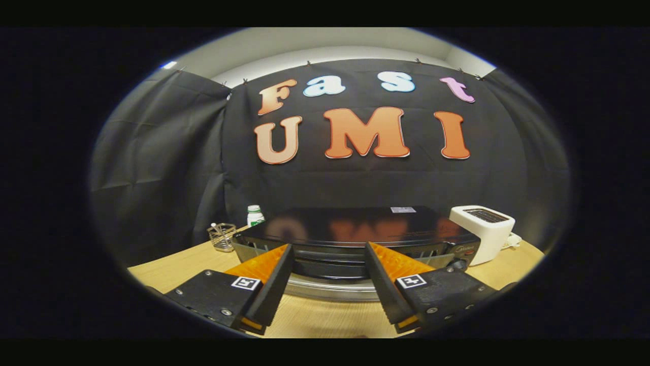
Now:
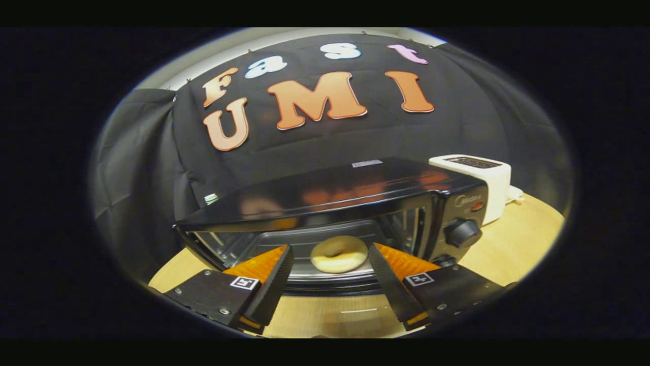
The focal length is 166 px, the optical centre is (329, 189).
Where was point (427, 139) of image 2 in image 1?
[456, 185]
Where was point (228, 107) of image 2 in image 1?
[283, 122]
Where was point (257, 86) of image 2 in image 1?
[314, 107]
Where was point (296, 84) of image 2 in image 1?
[351, 114]
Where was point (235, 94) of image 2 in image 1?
[292, 110]
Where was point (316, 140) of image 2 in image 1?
[357, 173]
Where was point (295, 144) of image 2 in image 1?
[337, 173]
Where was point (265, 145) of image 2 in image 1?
[308, 168]
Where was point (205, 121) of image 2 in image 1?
[256, 129]
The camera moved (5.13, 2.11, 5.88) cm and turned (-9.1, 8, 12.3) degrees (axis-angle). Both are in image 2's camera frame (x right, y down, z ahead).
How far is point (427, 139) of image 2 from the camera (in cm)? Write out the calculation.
Match in image 1: (456, 185)
Lens distortion: too large to triangulate
Depth by eye ≈ 66.0 cm
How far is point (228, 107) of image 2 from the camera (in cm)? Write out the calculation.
Match in image 1: (283, 122)
Lens distortion: too large to triangulate
Depth by eye ≈ 63.0 cm
